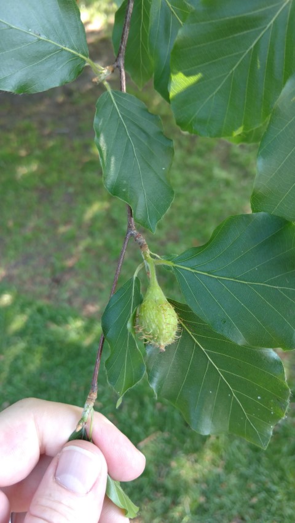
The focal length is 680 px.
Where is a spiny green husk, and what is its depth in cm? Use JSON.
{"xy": [157, 318], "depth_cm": 21.4}
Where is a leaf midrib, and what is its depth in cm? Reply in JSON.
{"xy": [222, 378], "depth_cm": 22.7}
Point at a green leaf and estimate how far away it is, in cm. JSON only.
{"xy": [219, 382], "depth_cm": 22.7}
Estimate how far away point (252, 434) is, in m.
0.221
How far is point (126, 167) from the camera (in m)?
0.222
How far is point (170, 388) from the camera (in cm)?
23.0
